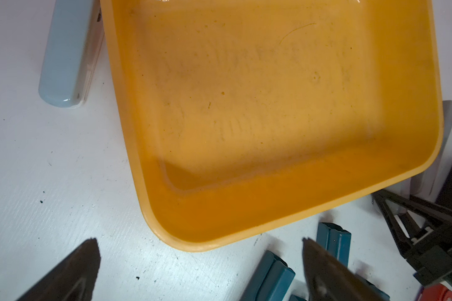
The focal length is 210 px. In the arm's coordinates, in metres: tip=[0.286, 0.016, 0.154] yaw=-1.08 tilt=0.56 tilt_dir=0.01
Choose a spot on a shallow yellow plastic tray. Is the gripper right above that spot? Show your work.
Shallow yellow plastic tray: pixel (274, 53)
Going straight down, the gripper lands at: (161, 185)
Offset right in the picture: about 0.142 m
Offset up in the picture: about 0.149 m
Picture right, in the arm's axes = (cos(yaw), sin(yaw)) = (cos(-1.08), sin(-1.08)) = (0.471, -0.882)
Picture up, in the arm's axes = (-sin(yaw), cos(yaw)) = (0.882, 0.471)
Move = offset right * picture right + offset up * picture up = 0.142 * (0.471, -0.882) + 0.149 * (0.882, 0.471) = (0.198, -0.055) m
New position = tip + move = (0.286, 0.016) + (0.198, -0.055) = (0.484, -0.039) m
Distance to move = sqrt(0.198^2 + (-0.055)^2) = 0.205 m
Lined up (within 0.02 m)? 0.205 >= 0.02, so no
